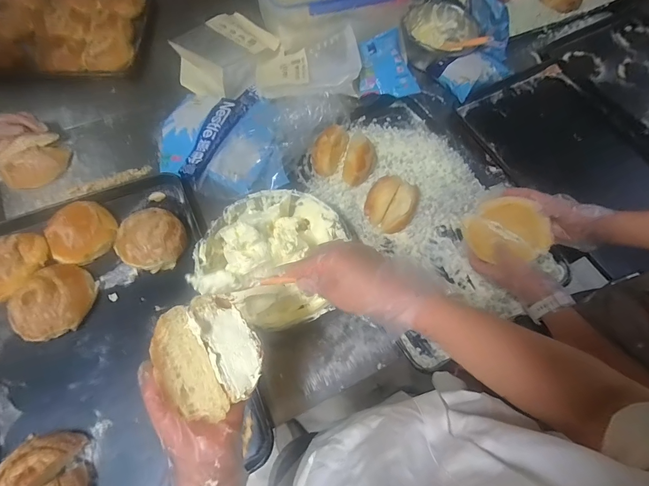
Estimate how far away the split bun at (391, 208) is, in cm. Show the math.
Edge pixels: (406, 181), (380, 230)
Physical size ≈ 11.8 cm
Size in pixels = √((406 − 380)² + (230 − 181)²) = 55 px
Focal length ≈ 330 px
Depth = focal length × physical size ÷ size in pixels = 330 × 11.8 ÷ 55 = 70.8 cm
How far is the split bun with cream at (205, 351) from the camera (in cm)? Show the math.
Edge pixels: (210, 296), (210, 423)
Physical size ≈ 14.3 cm
Size in pixels = 423 − 296 = 127 px
Depth = focal length × physical size ÷ size in pixels = 330 × 14.3 ÷ 127 = 37.2 cm
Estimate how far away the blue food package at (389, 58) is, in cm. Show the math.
Edge pixels: (396, 28), (396, 97)
Physical size ≈ 17.9 cm
Size in pixels = 97 − 28 = 69 px
Depth = focal length × physical size ÷ size in pixels = 330 × 17.9 ÷ 69 = 85.6 cm
